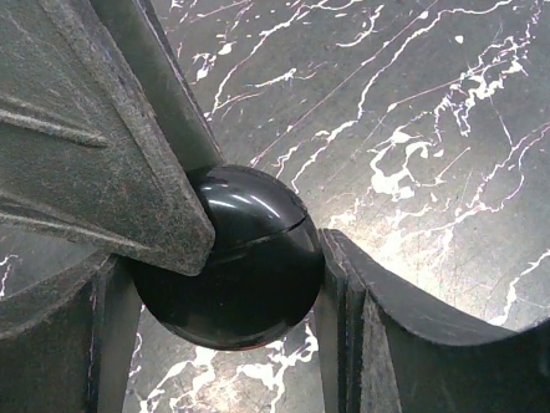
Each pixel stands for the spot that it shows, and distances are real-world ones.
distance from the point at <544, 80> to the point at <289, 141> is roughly 0.155 metres
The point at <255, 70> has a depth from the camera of 0.309 metres.
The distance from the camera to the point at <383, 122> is 0.295 metres.
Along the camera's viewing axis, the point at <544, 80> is 0.290 metres out.
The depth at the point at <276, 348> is 0.277 metres.
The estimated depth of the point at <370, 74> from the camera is 0.301 metres.
